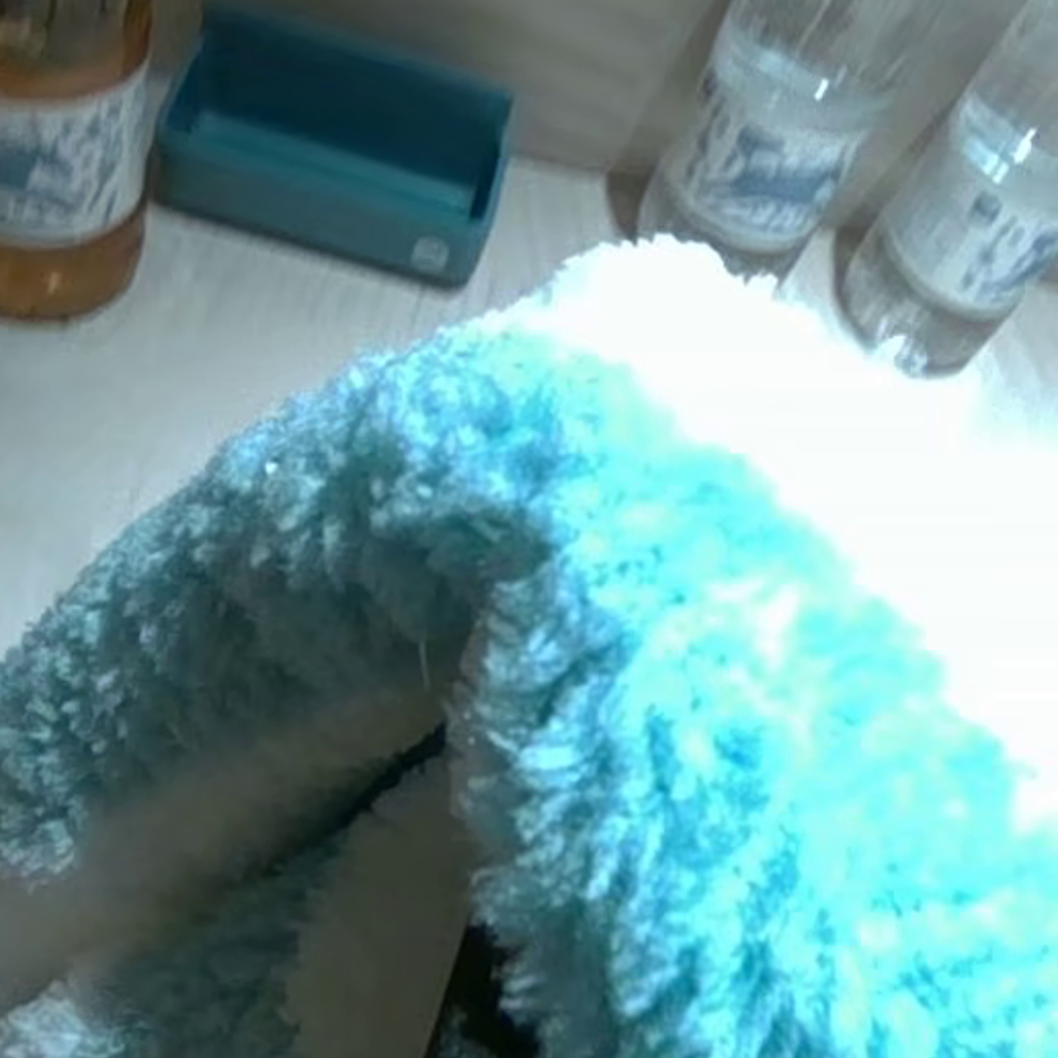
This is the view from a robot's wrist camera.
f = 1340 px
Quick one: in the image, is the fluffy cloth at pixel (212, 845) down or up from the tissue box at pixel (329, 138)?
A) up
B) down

B

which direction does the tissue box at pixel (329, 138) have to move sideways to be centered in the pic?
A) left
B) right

B

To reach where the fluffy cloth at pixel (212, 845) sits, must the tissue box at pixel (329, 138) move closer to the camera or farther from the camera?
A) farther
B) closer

B

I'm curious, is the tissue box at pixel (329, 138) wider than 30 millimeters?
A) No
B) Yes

B

